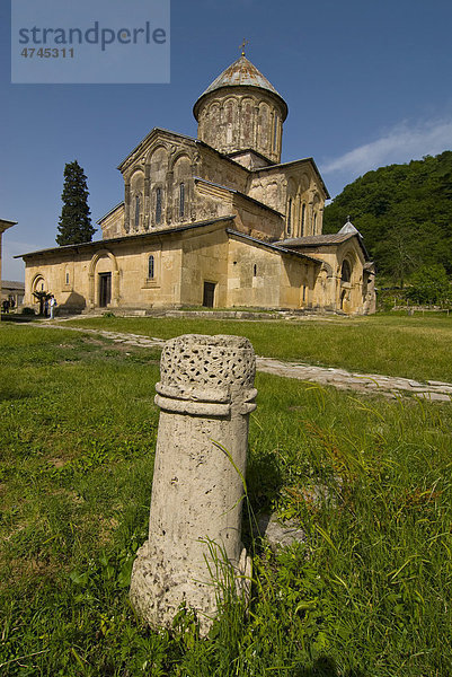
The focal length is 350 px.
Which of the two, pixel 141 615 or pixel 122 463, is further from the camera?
pixel 122 463

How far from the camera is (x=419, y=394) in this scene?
475cm

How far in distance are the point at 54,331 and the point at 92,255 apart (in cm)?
1279

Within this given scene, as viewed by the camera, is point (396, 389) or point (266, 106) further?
point (266, 106)

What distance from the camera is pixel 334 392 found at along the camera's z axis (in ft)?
14.8

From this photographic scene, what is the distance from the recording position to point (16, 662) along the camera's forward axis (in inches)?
51.1

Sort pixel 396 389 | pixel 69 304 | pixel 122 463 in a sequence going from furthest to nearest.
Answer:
pixel 69 304, pixel 396 389, pixel 122 463

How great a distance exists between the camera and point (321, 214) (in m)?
28.8

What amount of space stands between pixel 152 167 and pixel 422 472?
24000 mm

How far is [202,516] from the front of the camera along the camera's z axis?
1507mm

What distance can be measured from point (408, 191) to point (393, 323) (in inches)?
1882

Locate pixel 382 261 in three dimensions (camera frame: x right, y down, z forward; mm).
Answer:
(21719, -10703, 48688)

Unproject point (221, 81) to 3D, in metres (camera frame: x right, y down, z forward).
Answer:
(-0.32, -18.06, 24.73)

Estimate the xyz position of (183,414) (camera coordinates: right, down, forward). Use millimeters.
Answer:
(-184, 327, 1511)

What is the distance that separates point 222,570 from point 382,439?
4.20ft

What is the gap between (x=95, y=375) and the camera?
550cm

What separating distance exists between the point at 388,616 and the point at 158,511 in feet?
3.35

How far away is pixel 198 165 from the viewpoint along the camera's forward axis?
2030cm

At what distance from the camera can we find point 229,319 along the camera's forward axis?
46.7 ft

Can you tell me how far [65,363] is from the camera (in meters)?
6.48

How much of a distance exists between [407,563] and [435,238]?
2181 inches

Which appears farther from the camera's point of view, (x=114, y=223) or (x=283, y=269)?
(x=114, y=223)

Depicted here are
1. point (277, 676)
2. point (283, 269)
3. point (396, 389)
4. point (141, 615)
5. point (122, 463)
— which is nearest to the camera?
point (277, 676)
